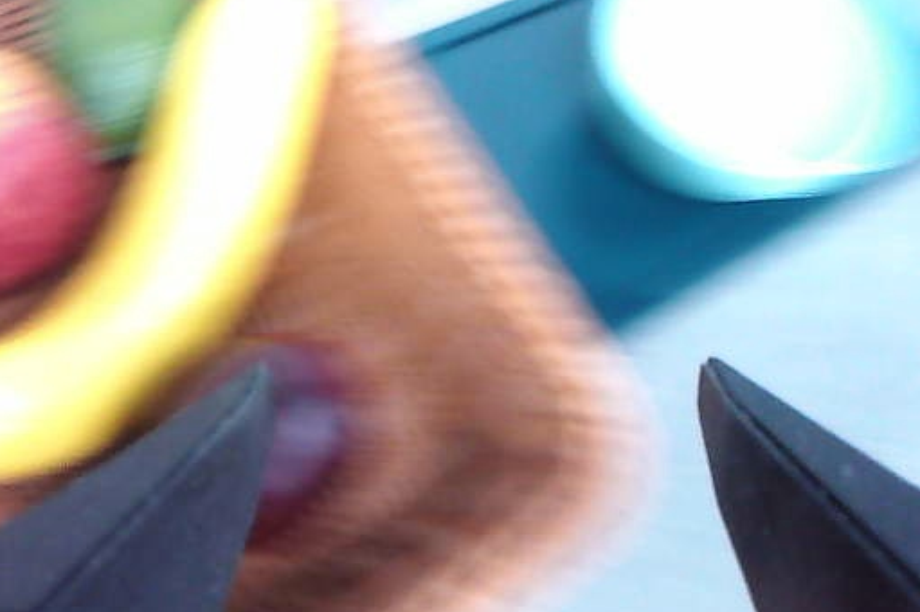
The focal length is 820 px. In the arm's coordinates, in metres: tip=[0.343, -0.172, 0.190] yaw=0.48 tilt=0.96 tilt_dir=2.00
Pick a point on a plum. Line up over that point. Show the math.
Plum: pixel (305, 432)
Going straight down, the gripper lands at: (461, 550)
Error right in the image ≈ -0.042 m
Error up in the image ≈ 0.025 m
Image right, in the arm's axes = (cos(yaw), sin(yaw)) = (cos(0.48), sin(0.48)) = (0.887, 0.462)
Image up, in the arm's axes = (-sin(yaw), cos(yaw)) = (-0.462, 0.887)
Move = error right × image right + error up × image up = -0.042 × (0.887, 0.462) + 0.025 × (-0.462, 0.887) = (-0.049, 0.003) m
New position = tip + move = (0.343, -0.172) + (-0.049, 0.003) = (0.294, -0.169) m
Length of the move = √((-0.049)² + 0.003²) = 0.049 m
Lined up before moving (within 0.02 m)? 0.049 ≥ 0.02, so no
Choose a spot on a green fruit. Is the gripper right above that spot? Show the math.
Green fruit: pixel (116, 27)
Going straight down, the gripper lands at: (461, 550)
Error right in the image ≈ -0.120 m
Error up in the image ≈ 0.156 m
Image right, in the arm's axes = (cos(yaw), sin(yaw)) = (cos(0.48), sin(0.48)) = (0.887, 0.462)
Image up, in the arm's axes = (-sin(yaw), cos(yaw)) = (-0.462, 0.887)
Move = error right × image right + error up × image up = -0.120 × (0.887, 0.462) + 0.156 × (-0.462, 0.887) = (-0.179, 0.083) m
New position = tip + move = (0.343, -0.172) + (-0.179, 0.083) = (0.164, -0.089) m
Length of the move = √((-0.179)² + 0.083²) = 0.197 m
Lined up (within 0.02 m)? 0.197 ≥ 0.02, so no
